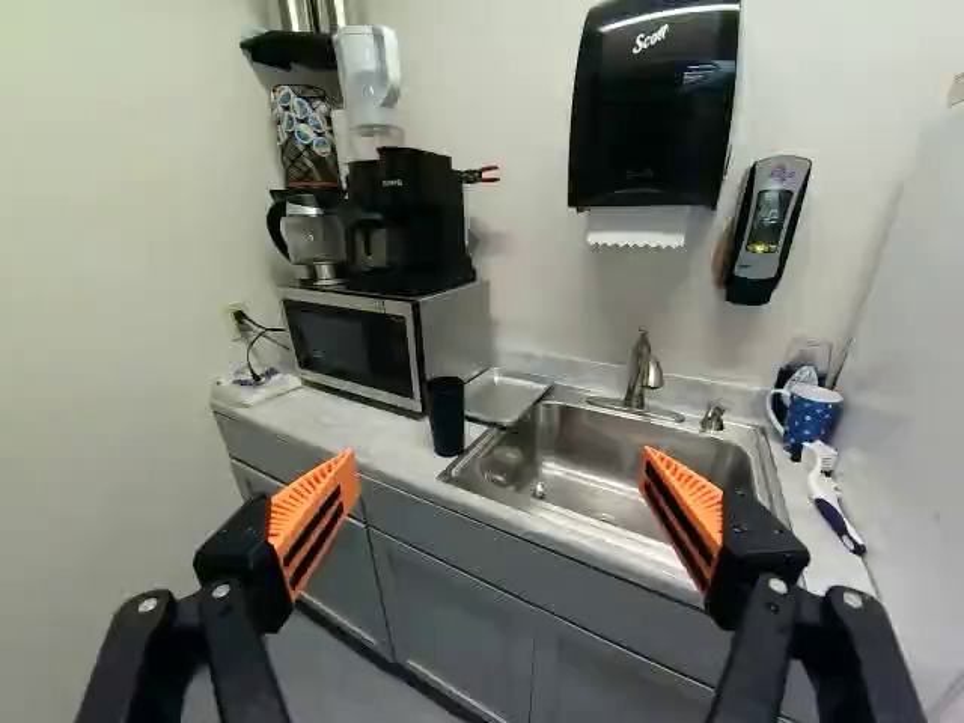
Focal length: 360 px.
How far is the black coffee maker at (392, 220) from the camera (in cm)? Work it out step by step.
Actual span ≈ 29.8 cm
Endpoints: (344, 223), (463, 218)
Apparent span = √((463 − 344)² + (223 − 218)²) = 119 px
Distance from the camera = focal length × actual span / apparent span = 360 × 29.8 / 119 = 90.2 cm
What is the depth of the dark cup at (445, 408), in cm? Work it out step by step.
Actual span ≈ 16.5 cm
Endpoints: (444, 377), (447, 455)
Apparent span = √((447 − 444)² + (455 − 377)²) = 78 px
Distance from the camera = focal length × actual span / apparent span = 360 × 16.5 / 78 = 76.2 cm
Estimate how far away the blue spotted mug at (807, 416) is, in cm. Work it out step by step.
Actual span ≈ 11.4 cm
Endpoints: (800, 384), (813, 440)
Apparent span = √((813 − 800)² + (440 − 384)²) = 57 px
Distance from the camera = focal length × actual span / apparent span = 360 × 11.4 / 57 = 72.0 cm
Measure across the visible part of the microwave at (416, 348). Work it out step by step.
Actual span ≈ 56.7 cm
Endpoints: (295, 353), (492, 345)
Apparent span = √((492 − 295)² + (353 − 345)²) = 197 px
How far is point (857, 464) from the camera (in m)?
0.591
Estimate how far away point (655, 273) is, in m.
0.892
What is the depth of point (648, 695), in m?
0.594
